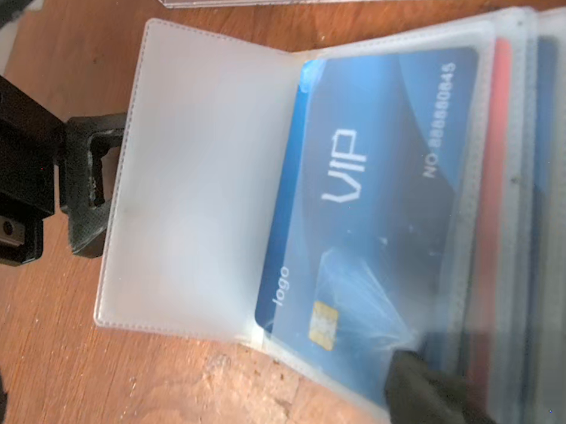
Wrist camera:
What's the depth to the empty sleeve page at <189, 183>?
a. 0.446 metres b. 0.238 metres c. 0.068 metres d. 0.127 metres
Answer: d.
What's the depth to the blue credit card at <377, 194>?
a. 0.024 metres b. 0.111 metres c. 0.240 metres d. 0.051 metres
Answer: b.
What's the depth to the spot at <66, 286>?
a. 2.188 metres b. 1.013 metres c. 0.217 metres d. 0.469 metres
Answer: c.
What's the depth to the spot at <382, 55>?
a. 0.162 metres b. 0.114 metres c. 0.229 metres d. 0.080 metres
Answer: b.
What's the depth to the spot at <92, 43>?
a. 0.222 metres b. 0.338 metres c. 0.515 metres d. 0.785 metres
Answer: a.
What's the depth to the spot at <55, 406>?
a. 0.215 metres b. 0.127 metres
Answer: a.
